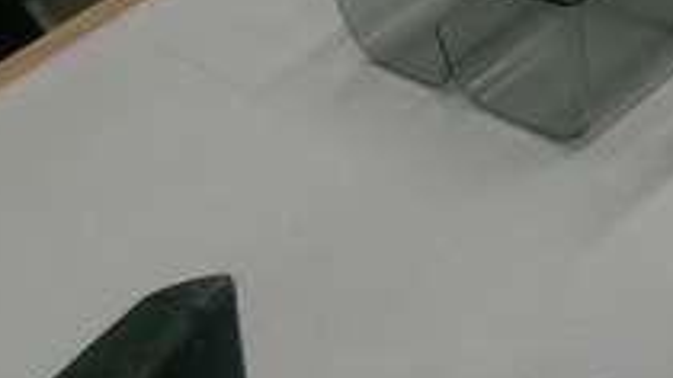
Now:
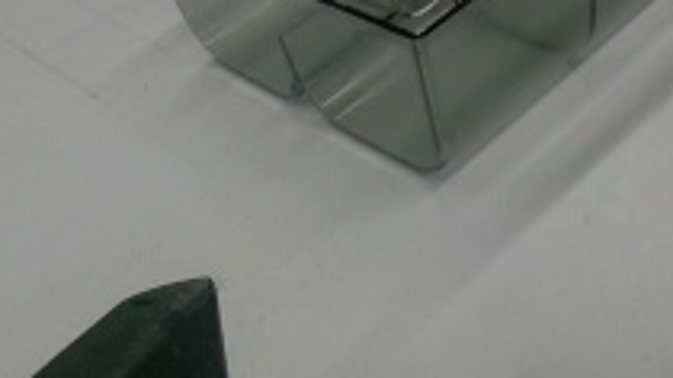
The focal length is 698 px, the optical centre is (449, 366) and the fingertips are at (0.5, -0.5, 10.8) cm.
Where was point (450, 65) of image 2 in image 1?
[597, 36]
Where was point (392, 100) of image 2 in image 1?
[543, 72]
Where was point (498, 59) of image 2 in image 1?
[632, 40]
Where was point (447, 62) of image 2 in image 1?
[595, 32]
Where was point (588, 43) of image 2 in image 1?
out of view
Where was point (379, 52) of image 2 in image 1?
[535, 26]
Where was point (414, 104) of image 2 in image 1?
[564, 73]
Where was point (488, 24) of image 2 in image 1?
[624, 9]
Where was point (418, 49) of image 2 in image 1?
[571, 18]
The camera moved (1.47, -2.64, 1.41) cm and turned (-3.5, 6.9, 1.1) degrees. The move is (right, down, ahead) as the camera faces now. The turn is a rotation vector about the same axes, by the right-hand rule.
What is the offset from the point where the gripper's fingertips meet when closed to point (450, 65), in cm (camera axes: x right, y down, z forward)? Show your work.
Same point in image 1: (597, 36)
Lens distortion: small
With the camera's turn undone = (597, 36) rotated by (3.5, -6.9, -1.1) degrees = (507, -13)
Shift in y = -13 - 65 = -78 px
Pixels from centre = -13 - 366 = -379 px
Depth = (focal length * move down - pixels from centre * move ahead) / shift = (698 * (-2.64) - (-379) * 1.41) / (-78) = (-1842.72 - (-534.39)) / (-78) = -1308.33 / (-78) = 16.8 cm
Right of the camera = (x - centre x) * depth / focal length = (450 - 449) * 16.8 / 698 = 0.0 cm
Down from the camera = (y - centre y) * depth / focal length = (65 - 366) * 16.8 / 698 = -7.2 cm
From the fingertips = (right, down, depth) - fingertips = (0.0, -7.2, 16.8) - (0.5, -0.5, 10.8) = (-0.5, -6.7, 6.0) cm
If I closed now, would that point be between the fingertips? no
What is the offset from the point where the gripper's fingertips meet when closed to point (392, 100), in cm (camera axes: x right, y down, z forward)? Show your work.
Same point in image 1: (543, 72)
Lens distortion: small
With the camera's turn undone = (543, 72) rotated by (3.5, -6.9, -1.1) degrees = (454, 22)
Shift in y = 22 - 100 = -78 px
Pixels from centre = 22 - 366 = -344 px
Depth = (focal length * move down - pixels from centre * move ahead) / shift = (698 * (-2.64) - (-344) * 1.41) / (-78) = (-1842.72 - (-485.04)) / (-78) = -1357.68 / (-78) = 17.4 cm
Right of the camera = (x - centre x) * depth / focal length = (392 - 449) * 17.4 / 698 = -1.4 cm
Down from the camera = (y - centre y) * depth / focal length = (100 - 366) * 17.4 / 698 = -6.6 cm
From the fingertips = (right, down, depth) - fingertips = (-1.4, -6.6, 17.4) - (0.5, -0.5, 10.8) = (-1.9, -6.1, 6.6) cm
If I closed now, would that point be between the fingertips? no
